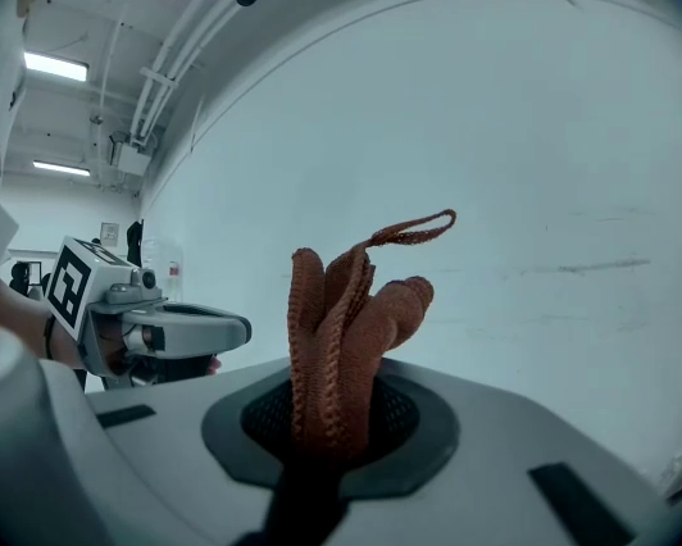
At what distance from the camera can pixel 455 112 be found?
351 millimetres

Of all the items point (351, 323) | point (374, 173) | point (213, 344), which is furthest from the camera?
point (374, 173)

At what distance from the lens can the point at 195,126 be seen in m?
1.271

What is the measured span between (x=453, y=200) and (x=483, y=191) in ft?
0.233

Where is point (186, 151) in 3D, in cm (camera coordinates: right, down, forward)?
(-145.4, -111.2, 132.6)

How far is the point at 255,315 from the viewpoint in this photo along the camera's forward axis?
0.716 m

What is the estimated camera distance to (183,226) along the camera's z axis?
1198 millimetres

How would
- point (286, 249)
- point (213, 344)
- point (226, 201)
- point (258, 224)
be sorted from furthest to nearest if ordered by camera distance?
point (226, 201), point (258, 224), point (286, 249), point (213, 344)

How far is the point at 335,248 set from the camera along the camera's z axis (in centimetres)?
53.1

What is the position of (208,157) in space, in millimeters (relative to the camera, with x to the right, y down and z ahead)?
(-901, -772, 1026)

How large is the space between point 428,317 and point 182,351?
42.8 centimetres

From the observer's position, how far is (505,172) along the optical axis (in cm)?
31.1

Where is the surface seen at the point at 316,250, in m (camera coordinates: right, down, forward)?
(-0.074, -0.066, 0.565)

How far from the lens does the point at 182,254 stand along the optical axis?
1.189 metres

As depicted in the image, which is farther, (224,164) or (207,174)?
(207,174)

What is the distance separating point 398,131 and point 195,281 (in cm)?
130.6

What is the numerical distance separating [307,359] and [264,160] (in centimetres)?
86.2

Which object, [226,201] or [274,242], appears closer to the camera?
[274,242]

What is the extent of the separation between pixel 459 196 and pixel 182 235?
1680 millimetres

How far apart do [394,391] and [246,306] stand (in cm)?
79.8

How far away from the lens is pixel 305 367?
0.230ft

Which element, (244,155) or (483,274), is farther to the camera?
(244,155)

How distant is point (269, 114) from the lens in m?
0.707
